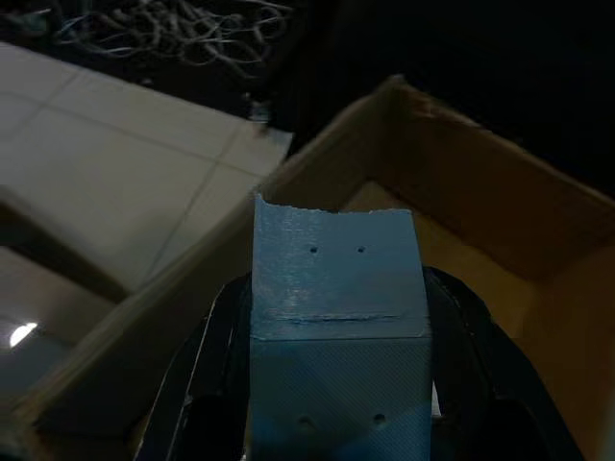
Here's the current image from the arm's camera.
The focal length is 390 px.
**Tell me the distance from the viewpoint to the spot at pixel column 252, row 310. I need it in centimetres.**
8.6 centimeters from the camera.

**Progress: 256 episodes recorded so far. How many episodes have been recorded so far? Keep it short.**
256 episodes

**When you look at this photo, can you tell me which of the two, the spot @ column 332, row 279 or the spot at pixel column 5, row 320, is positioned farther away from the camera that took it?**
The spot at pixel column 5, row 320 is more distant.

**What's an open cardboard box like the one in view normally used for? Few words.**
Storing or carrying things

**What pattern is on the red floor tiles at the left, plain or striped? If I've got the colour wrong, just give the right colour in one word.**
White

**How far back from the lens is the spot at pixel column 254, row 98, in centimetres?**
Roughly 112.3 centimeters from the viewpoint.

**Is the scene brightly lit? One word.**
No

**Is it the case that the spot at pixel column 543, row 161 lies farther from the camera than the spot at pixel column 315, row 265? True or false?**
true

